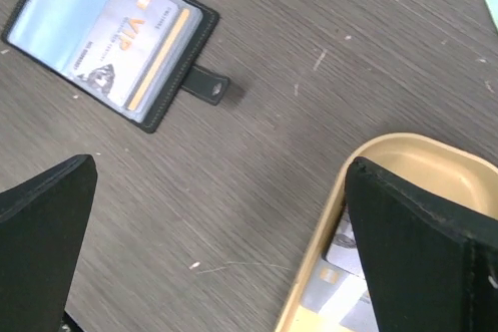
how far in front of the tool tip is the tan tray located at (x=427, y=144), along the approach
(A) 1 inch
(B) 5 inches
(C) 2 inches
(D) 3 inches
(D)

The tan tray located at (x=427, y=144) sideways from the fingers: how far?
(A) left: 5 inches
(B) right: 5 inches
(B)

